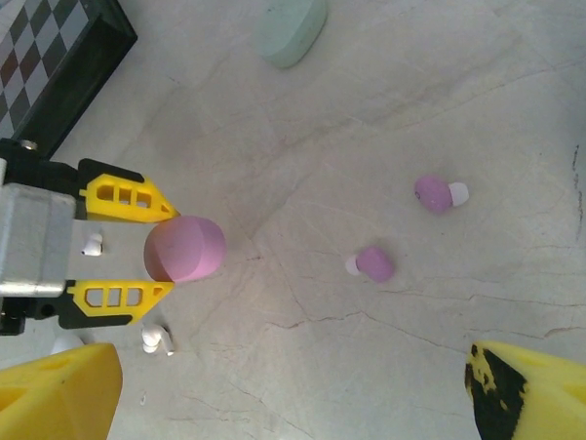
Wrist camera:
- depth at the mint case near column 291, row 26: 257 millimetres
- the surface at column 42, row 420 depth value: 65 millimetres
- depth difference (the surface at column 209, row 325 farther than the surface at column 557, row 97): 93 millimetres
- the surface at column 241, row 279 camera depth: 277 millimetres
